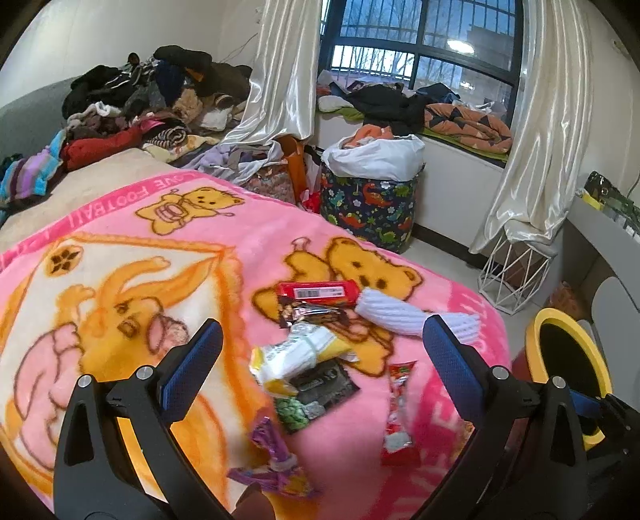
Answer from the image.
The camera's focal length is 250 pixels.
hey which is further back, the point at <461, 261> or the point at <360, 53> I'd go with the point at <360, 53>.
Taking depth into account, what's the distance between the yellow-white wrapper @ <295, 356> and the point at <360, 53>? ~261 cm
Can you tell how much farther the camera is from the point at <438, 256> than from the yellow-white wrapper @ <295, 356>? 123 cm, approximately.
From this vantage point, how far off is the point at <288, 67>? The camera is 128 cm from the point at <288, 67>.
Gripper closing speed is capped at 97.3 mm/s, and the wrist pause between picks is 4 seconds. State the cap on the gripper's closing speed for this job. The gripper's closing speed is capped at 97.3 mm/s.
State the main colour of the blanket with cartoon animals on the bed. Pink
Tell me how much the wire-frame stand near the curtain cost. Can't tell from the photo
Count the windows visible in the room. There is one window.
